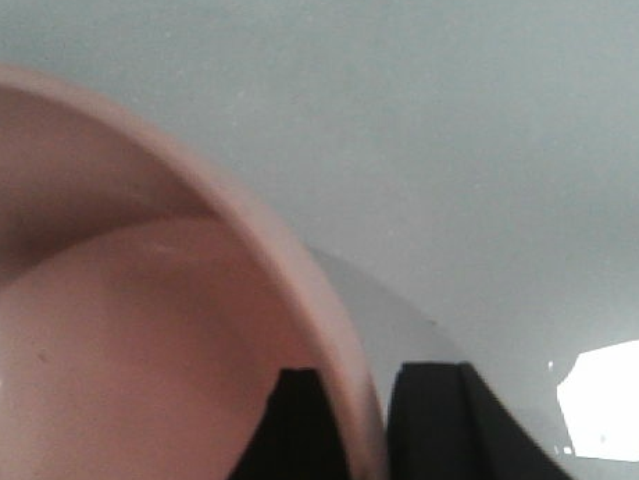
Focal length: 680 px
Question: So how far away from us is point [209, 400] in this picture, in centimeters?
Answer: Point [209, 400] sits about 15.6 cm away.

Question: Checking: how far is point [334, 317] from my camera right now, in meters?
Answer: Looks like 0.157 m.

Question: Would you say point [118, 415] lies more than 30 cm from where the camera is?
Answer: no

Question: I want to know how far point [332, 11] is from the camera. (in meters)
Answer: Close to 0.157 m.

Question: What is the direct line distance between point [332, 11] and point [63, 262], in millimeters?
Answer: Somewhere around 84 mm.

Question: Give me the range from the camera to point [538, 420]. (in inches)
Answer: Roughly 6.3 in.

